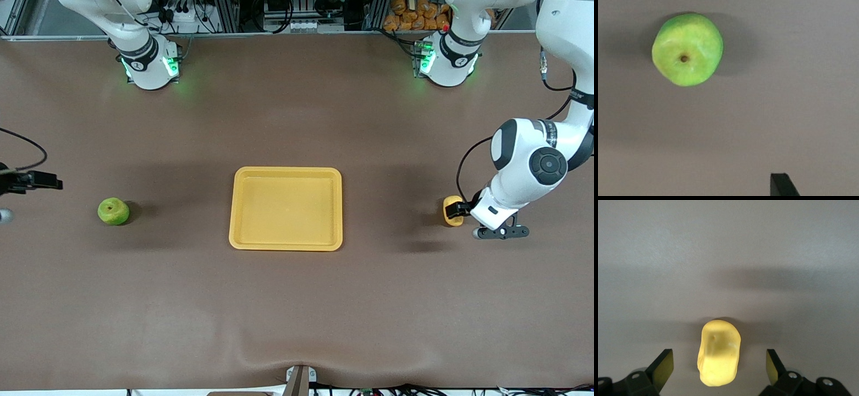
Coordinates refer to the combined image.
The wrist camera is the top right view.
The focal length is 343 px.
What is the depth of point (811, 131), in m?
0.45
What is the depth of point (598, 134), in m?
0.49
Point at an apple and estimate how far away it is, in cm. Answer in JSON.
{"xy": [686, 49], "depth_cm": 35.8}
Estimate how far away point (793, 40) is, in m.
0.41
